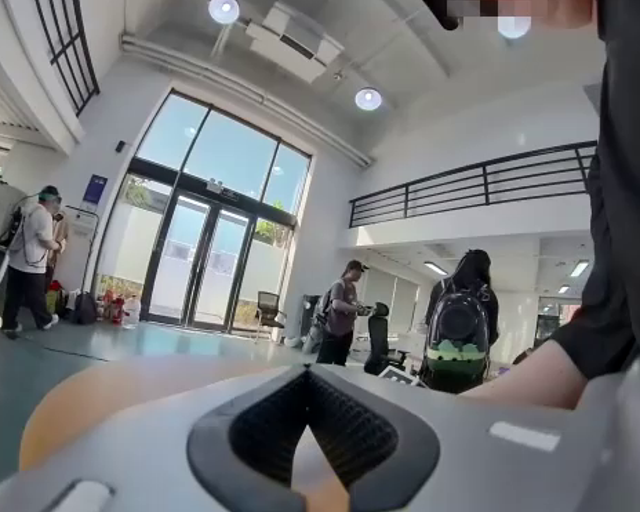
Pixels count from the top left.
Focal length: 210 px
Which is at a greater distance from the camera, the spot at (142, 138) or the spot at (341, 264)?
the spot at (341, 264)
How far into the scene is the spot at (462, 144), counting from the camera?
10.1 feet
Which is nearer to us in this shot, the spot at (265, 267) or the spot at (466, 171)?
the spot at (466, 171)
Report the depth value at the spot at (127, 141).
7.4 feet
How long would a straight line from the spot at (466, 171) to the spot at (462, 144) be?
2.0 feet
